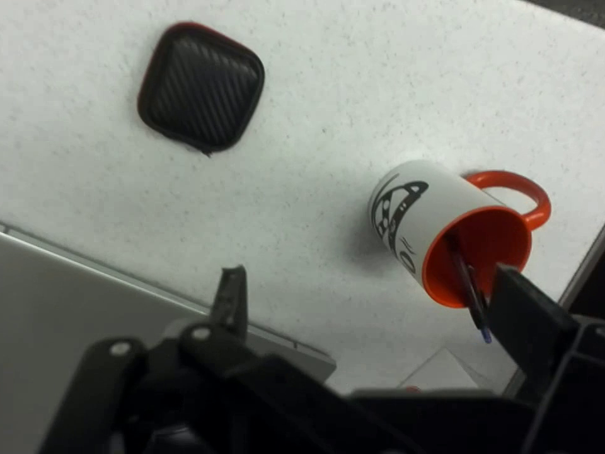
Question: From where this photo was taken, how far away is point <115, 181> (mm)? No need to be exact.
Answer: 336 millimeters

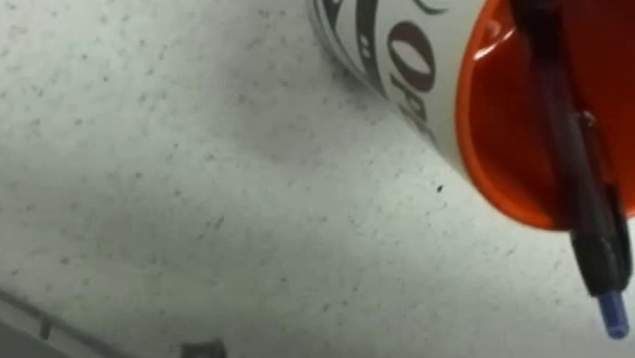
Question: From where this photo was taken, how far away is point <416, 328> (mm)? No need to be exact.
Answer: 337 millimeters

